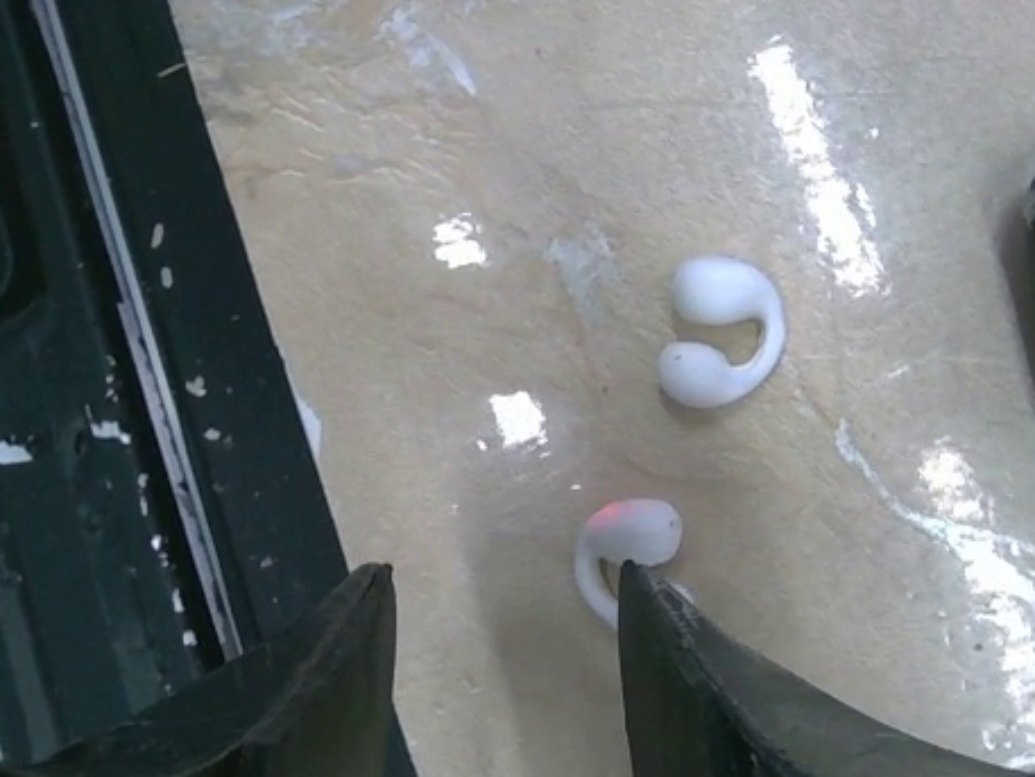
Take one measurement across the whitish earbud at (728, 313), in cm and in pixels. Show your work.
Actual span ≈ 2.7 cm
Opposite edges: (710, 405), (739, 261)
Span in the image = √((739 − 710)² + (405 − 261)²) = 147 px
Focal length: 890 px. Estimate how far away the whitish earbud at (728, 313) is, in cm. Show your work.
Distance = focal length × actual span / span in the image = 890 × 2.7 / 147 = 16.3 cm
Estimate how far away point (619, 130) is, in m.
0.180
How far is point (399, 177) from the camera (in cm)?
19.3
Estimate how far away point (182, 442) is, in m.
0.222
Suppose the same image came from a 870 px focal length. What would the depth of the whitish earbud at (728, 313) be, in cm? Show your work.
Distance = focal length × actual span / span in the image = 870 × 2.7 / 147 = 16.0 cm
